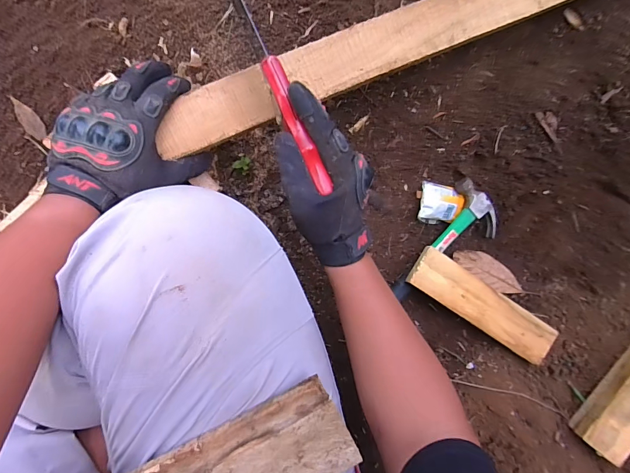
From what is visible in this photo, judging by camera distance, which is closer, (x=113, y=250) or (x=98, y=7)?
(x=113, y=250)

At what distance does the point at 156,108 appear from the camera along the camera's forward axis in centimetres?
37.4

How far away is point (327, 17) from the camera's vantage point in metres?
0.499

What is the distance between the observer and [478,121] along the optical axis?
534mm

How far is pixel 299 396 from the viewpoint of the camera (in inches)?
11.66

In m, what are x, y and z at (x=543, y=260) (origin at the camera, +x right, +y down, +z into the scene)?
(0.357, 0.038, 0.550)

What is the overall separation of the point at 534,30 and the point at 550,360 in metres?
0.492

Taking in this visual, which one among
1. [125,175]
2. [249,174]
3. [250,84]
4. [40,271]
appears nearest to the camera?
[40,271]

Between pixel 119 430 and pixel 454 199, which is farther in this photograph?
pixel 454 199

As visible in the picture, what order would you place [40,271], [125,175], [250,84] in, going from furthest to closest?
[250,84] > [125,175] > [40,271]

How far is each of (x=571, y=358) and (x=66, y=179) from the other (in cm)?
70.6

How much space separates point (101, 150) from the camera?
1.153ft

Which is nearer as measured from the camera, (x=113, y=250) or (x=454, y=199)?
(x=113, y=250)

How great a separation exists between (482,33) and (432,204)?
22.3 centimetres

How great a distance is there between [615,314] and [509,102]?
1.191 feet

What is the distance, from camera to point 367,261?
405mm

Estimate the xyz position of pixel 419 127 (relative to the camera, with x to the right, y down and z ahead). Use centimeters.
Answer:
(15.6, -16.2, 53.6)

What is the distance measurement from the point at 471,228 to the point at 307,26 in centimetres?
38.1

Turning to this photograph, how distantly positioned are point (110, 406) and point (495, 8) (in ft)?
1.971

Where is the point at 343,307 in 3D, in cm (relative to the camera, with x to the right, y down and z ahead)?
(3.3, 8.2, 40.6)

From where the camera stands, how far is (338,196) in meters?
0.345

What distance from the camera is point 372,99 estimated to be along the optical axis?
51.3 cm

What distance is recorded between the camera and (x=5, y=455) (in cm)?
36.0
